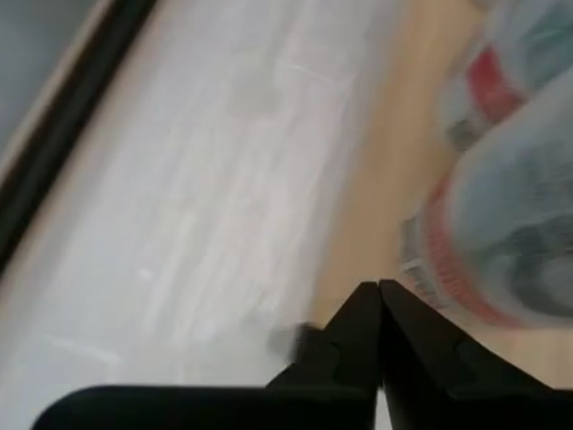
Could you tell me how far apart the surface at (271, 261) and the surface at (74, 146) really are?
Roughly 0.153 metres
How far is the surface at (415, 56) from where the picture was taken?
Roughly 0.174 metres
How far is the surface at (74, 146) from me, looking through this camera?
Roughly 0.306 metres
Compare the depth of the surface at (433, 343) and the surface at (90, 87); which is closer to the camera?
The surface at (433, 343)
